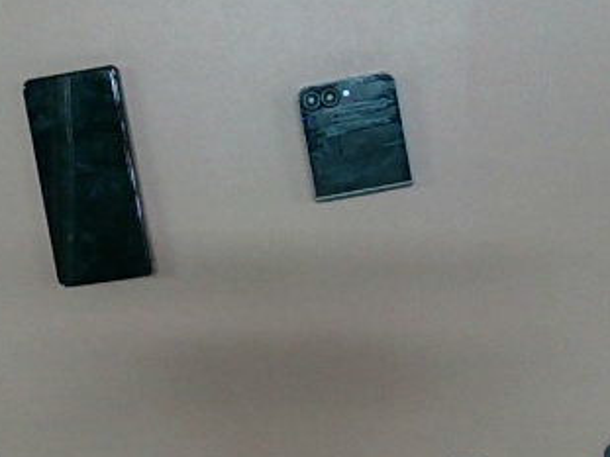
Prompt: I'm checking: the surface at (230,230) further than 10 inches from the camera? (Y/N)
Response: Y

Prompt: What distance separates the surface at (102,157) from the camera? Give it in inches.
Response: 22

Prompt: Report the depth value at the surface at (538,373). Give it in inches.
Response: 23

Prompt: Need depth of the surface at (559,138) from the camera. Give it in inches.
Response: 22

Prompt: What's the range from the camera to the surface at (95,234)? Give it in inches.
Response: 22

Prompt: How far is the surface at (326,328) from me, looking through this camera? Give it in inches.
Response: 23

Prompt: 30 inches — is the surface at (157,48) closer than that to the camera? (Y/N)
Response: Y

